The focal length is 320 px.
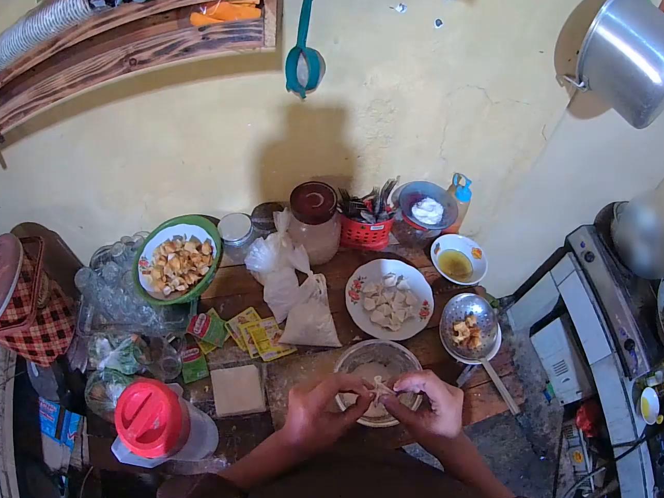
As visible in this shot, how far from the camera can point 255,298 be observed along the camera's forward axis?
76.7 cm

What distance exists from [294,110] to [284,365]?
0.541 meters

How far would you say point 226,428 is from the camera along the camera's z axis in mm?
575

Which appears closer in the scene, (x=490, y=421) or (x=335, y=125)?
(x=335, y=125)

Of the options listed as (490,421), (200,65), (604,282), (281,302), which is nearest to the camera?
(200,65)

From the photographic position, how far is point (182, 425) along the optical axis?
1.281 feet

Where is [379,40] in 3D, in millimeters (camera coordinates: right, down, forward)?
(79, -379, 483)

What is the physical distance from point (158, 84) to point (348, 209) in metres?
0.513

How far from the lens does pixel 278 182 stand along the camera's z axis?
73.2 cm

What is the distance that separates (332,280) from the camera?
0.771 meters

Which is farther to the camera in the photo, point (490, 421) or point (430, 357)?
point (490, 421)

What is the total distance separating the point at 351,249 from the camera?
893 millimetres

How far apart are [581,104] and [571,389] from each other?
145.8 cm

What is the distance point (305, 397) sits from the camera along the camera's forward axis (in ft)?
0.974

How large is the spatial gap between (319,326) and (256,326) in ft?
0.504

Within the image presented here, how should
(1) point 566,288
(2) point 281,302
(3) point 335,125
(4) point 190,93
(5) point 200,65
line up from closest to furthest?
(5) point 200,65 < (4) point 190,93 < (3) point 335,125 < (2) point 281,302 < (1) point 566,288

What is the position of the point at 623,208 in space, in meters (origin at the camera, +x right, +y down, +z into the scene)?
(1.236, -0.191, 0.926)

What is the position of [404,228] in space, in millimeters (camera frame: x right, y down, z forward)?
(187, -55, 815)

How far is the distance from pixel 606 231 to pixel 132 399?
1.685 meters

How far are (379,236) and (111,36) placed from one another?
2.519ft

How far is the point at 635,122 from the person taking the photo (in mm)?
404

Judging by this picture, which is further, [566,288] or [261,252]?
[566,288]

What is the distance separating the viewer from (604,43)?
0.329 meters
